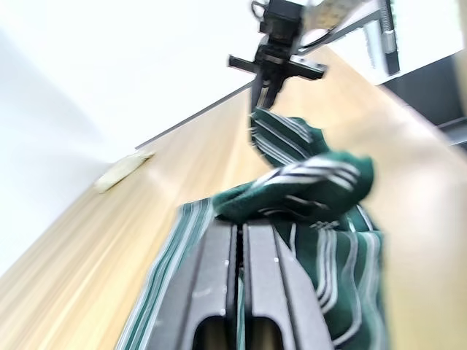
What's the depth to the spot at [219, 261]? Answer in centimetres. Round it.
6 centimetres or so.
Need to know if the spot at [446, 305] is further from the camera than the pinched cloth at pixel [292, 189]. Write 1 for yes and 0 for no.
1
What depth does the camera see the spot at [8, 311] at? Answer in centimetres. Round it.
I'd say 42 centimetres.
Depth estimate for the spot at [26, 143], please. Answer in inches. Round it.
About 27 inches.
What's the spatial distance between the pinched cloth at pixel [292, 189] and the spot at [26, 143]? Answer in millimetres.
924 millimetres
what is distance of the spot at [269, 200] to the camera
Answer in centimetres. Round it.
About 8 centimetres.
